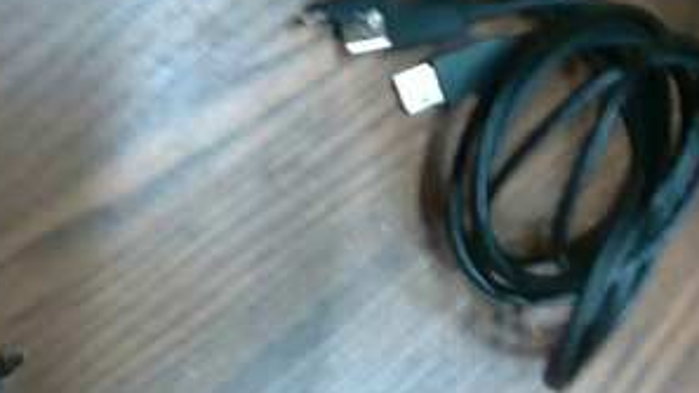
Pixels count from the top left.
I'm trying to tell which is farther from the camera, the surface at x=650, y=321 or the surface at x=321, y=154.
The surface at x=650, y=321.
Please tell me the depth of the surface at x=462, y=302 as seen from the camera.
25.8 cm.
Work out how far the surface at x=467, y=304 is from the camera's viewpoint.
25.9 cm.
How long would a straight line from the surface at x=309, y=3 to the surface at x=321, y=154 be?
4.6 cm.
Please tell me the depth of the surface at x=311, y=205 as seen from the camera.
23.6 cm.
